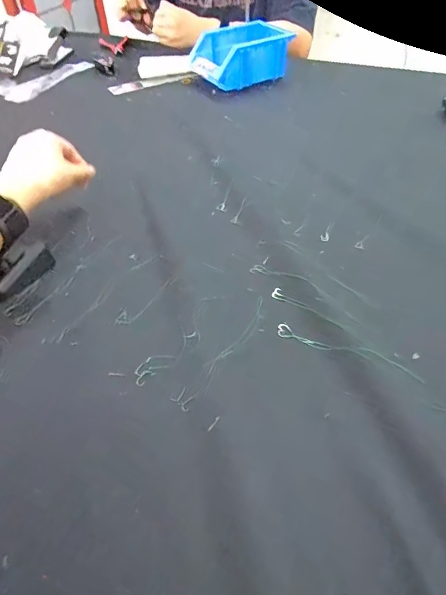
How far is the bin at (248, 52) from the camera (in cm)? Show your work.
Edge pixels: (189, 58), (295, 35)
True size ≈ 22.0 cm
Size in pixels = √((295 - 189)² + (58 - 35)²) = 108 px
Focal length ≈ 390 px
Depth = focal length · true size / size in pixels = 390 · 22.0 / 108 = 79.4 cm
